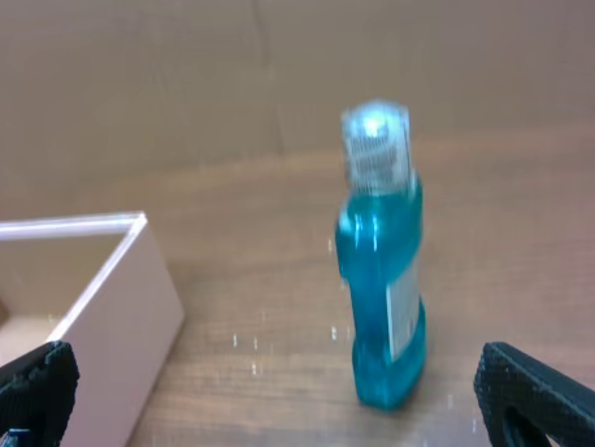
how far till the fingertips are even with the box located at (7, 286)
24.1 cm

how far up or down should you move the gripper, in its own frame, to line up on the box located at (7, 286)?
Down 14.6 cm

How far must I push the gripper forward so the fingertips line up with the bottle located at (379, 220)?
10.3 cm

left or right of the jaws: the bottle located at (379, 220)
Right

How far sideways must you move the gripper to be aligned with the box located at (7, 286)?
Left 23.9 cm

